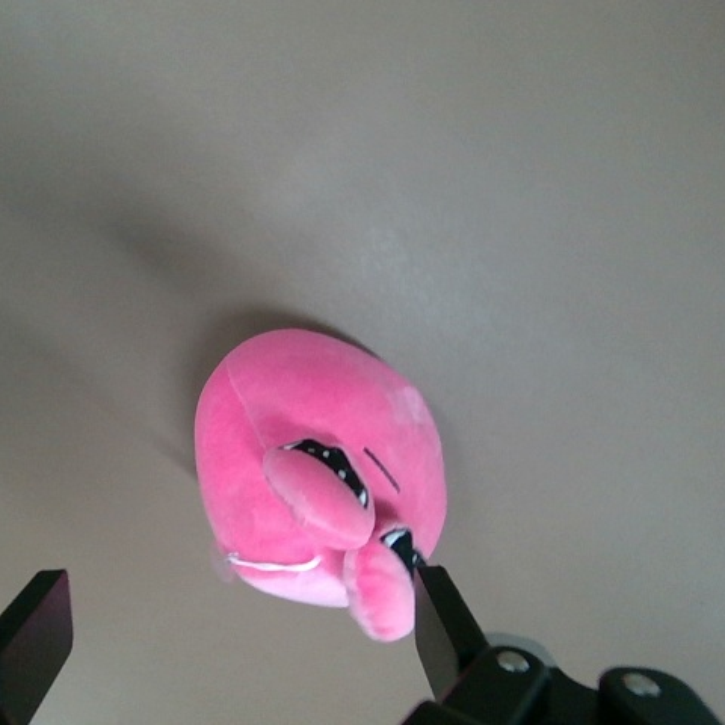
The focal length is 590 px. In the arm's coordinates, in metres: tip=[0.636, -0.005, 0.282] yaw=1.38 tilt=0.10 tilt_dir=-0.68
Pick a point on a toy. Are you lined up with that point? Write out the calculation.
Toy: pixel (319, 449)
Spot straight below the gripper: (272, 409)
Offset right in the image ≈ 0.026 m
Offset up in the image ≈ -0.011 m
Image right, in the arm's axes = (cos(yaw), sin(yaw)) = (cos(1.38), sin(1.38)) = (0.190, 0.982)
Image up, in the arm's axes = (-sin(yaw), cos(yaw)) = (-0.982, 0.190)
Move = offset right × image right + offset up × image up = 0.026 × (0.190, 0.982) + (-0.011) × (-0.982, 0.190) = (0.016, 0.023) m
Target = tip + move = (0.636, -0.005) + (0.016, 0.023) = (0.652, 0.018) m
Length of the move = √(0.016² + 0.023²) = 0.028 m
Lined up (within 0.02 m)? 0.028 ≥ 0.02, so no
